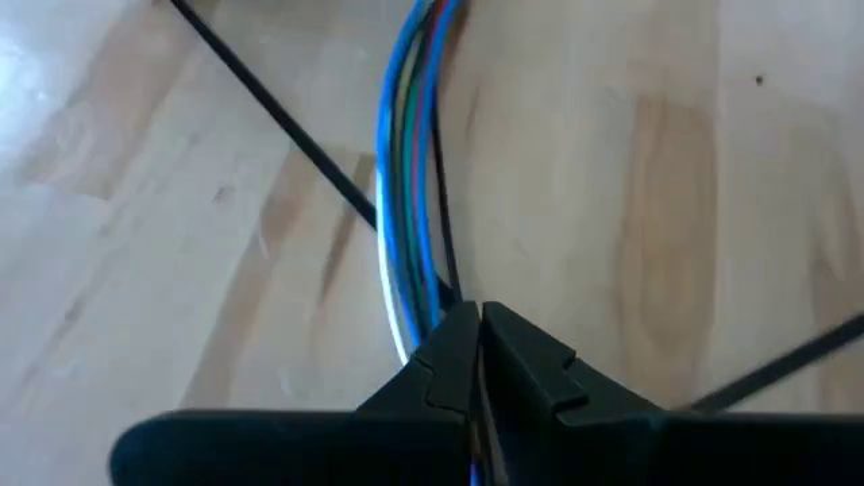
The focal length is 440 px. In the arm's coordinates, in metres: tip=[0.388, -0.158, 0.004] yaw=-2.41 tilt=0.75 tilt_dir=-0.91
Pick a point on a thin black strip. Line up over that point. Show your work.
Thin black strip: at (820, 346)
Spot straight below the gripper: (470, 331)
Gap right in the image ≈ 0.098 m
Gap up in the image ≈ -0.003 m
Image right, in the arm's axes = (cos(yaw), sin(yaw)) = (cos(-2.41), sin(-2.41)) = (-0.744, -0.668)
Image up, in the arm's axes = (-sin(yaw), cos(yaw)) = (0.668, -0.744)
Move = gap right · image right + gap up · image up = 0.098 · (-0.744, -0.668) + (-0.003) · (0.668, -0.744) = (-0.075, -0.063) m
Goal = tip + move = (0.388, -0.158) + (-0.075, -0.063) = (0.313, -0.221) m
Length of the move = √((-0.075)² + (-0.063)²) = 0.098 m
Lined up before the move (within 0.02 m)? 0.098 ≥ 0.02, so no
